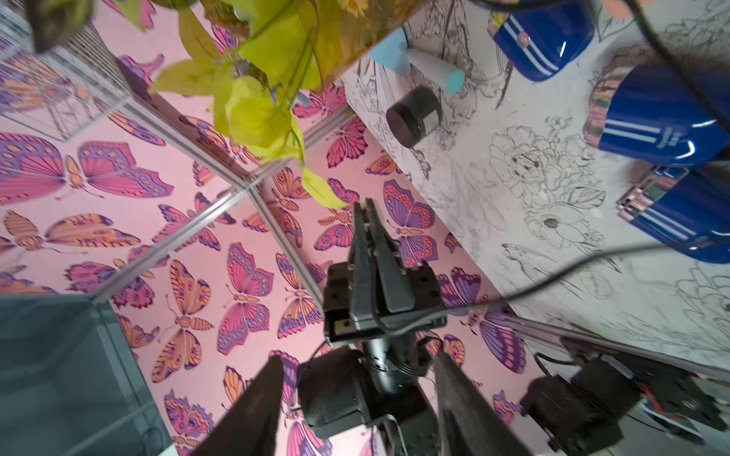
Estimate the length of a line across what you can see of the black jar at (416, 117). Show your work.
Real size ≈ 6.4 cm
Opposite edges: (401, 99), (429, 133)
Apparent size = √((429 - 401)² + (133 - 99)²) = 44 px
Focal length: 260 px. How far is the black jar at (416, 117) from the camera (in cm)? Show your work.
Distance = focal length · real size / apparent size = 260 · 6.4 / 44 = 37.8 cm
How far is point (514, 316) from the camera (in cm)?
65.0
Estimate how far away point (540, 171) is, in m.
0.301
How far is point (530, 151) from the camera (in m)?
0.297
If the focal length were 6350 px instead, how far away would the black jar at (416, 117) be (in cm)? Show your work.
Distance = focal length · real size / apparent size = 6350 · 6.4 / 44 = 923.6 cm
